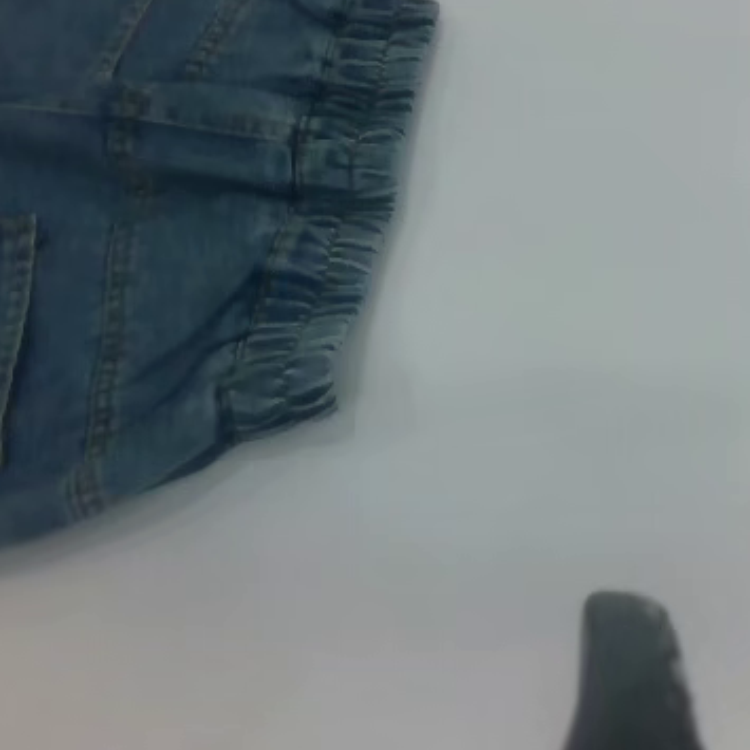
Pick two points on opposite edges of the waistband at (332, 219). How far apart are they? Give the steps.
Actual size ~ 4.0 cm
Endpoints: (292, 207), (381, 235)
Apparent size = sqrt((381 - 292)**2 + (235 - 207)**2) = 93 px
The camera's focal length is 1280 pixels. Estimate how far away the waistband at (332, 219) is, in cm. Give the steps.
Distance from the camera = focal length * actual size / apparent size = 1280 * 4.0 / 93 = 55.1 cm
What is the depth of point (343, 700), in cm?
42.1
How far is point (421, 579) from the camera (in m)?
0.440
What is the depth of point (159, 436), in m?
0.471
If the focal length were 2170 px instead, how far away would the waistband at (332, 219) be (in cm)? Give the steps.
Distance from the camera = focal length * actual size / apparent size = 2170 * 4.0 / 93 = 93.3 cm
